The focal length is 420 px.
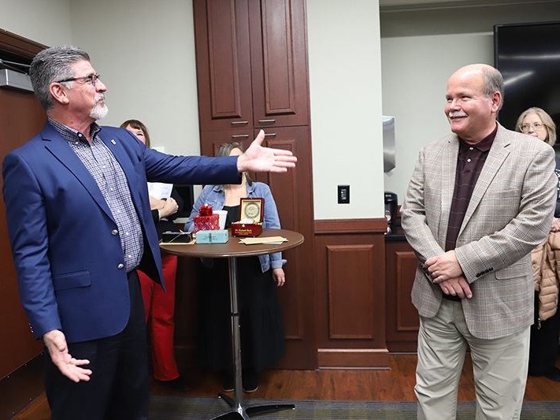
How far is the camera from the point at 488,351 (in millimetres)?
1612

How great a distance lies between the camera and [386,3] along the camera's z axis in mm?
3034

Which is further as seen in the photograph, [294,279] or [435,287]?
[294,279]

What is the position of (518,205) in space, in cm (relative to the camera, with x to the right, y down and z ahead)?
(89, -2, 155)

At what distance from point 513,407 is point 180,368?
6.83 ft

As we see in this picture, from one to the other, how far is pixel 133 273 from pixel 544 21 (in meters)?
3.29

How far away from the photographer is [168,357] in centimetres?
264

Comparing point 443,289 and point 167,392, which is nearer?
point 443,289

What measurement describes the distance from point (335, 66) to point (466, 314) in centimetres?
174

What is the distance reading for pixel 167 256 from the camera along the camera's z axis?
8.59ft

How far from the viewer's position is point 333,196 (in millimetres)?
2750

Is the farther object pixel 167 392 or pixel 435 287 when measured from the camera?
pixel 167 392

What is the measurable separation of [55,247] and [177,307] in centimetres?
171

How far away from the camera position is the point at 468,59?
3.21 m

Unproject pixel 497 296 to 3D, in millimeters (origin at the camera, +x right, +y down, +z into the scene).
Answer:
(820, 327, 1571)

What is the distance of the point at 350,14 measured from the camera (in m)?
2.64

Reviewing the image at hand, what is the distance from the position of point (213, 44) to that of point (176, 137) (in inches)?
26.1

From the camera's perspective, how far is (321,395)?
248 centimetres

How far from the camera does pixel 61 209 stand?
1.29 metres

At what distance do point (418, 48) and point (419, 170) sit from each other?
1.86 m

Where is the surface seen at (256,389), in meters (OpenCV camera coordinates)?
(-0.15, 1.11, 2.57)
